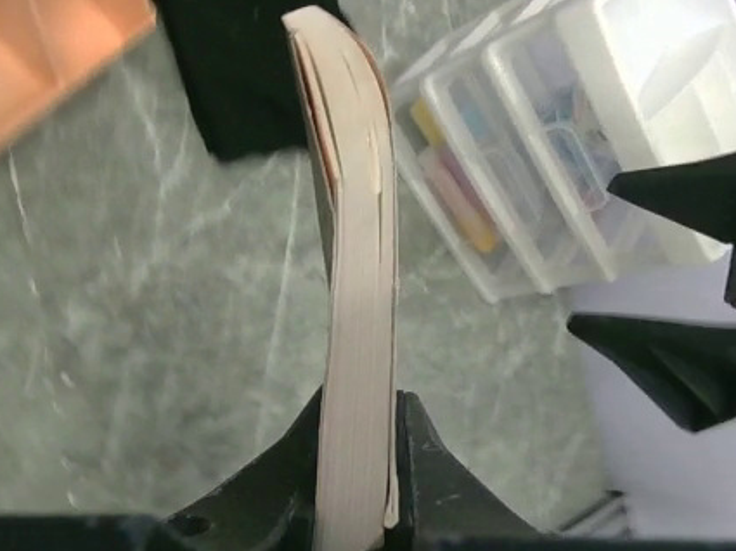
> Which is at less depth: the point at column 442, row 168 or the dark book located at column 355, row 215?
dark book located at column 355, row 215
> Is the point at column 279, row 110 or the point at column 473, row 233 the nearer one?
point at column 279, row 110
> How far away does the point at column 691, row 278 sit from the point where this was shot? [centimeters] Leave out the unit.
74.1
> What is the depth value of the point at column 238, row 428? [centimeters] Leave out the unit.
47.6
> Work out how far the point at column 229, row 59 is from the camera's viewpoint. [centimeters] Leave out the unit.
49.5
